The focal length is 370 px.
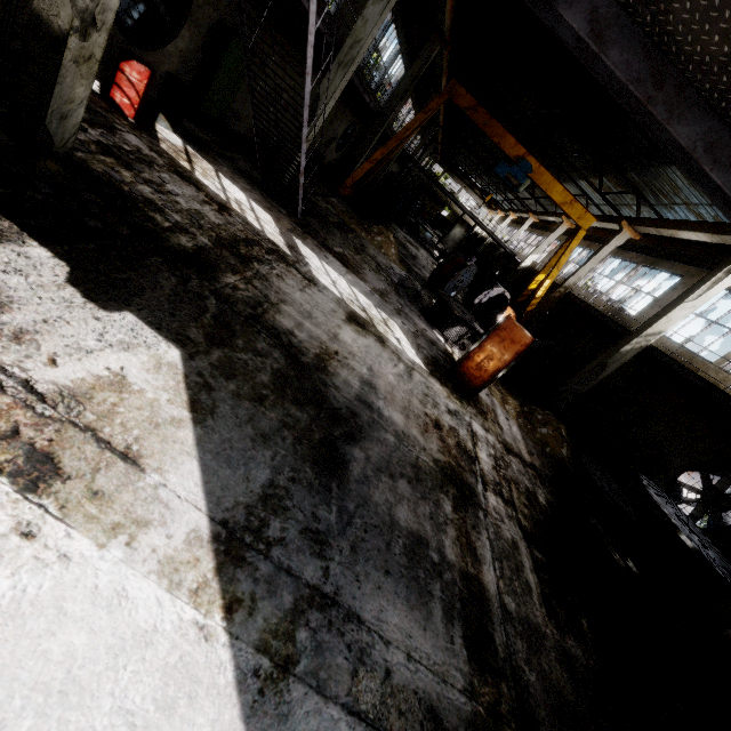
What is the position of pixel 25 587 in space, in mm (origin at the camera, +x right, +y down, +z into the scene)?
(-1814, 1186, 1951)

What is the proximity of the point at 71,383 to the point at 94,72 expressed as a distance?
4.23 m

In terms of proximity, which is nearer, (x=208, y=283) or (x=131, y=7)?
(x=208, y=283)

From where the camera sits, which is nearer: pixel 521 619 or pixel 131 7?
pixel 521 619

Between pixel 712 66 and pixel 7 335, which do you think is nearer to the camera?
pixel 712 66

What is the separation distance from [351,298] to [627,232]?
53.8 ft

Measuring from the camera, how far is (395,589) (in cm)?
353

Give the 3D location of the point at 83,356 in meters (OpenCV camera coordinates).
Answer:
(-2.40, -0.07, 3.11)

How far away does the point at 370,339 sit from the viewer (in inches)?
301

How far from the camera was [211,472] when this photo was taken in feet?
10.3

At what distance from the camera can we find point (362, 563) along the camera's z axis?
3492mm

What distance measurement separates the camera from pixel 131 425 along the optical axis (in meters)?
2.96

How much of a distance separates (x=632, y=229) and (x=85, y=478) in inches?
873

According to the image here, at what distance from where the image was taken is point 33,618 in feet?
6.21

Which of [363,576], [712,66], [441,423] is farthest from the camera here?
[441,423]

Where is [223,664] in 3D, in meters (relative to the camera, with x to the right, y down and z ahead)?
(-0.88, 1.85, 2.27)

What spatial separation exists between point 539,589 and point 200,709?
4.76 meters

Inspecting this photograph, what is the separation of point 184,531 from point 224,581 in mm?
460

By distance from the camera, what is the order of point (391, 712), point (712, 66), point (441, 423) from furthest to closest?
point (441, 423) > point (391, 712) > point (712, 66)

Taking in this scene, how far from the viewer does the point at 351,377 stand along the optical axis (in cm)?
594

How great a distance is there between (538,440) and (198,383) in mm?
9684

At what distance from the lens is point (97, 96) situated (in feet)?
23.8

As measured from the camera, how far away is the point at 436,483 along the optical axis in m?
5.37
